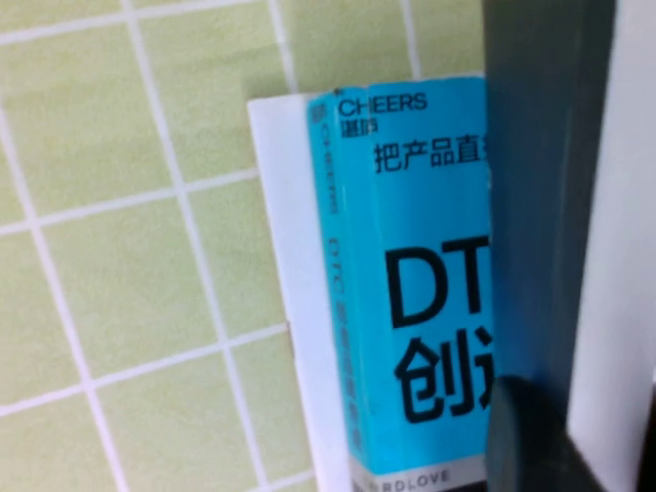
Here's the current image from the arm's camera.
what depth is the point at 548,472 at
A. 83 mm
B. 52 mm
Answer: A
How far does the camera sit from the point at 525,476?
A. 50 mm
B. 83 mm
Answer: B
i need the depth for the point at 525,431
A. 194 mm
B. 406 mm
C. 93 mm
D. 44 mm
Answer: C
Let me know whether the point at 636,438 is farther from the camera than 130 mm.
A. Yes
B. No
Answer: B
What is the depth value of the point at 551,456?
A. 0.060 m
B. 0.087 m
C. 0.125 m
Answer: B
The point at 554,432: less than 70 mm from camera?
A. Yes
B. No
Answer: B
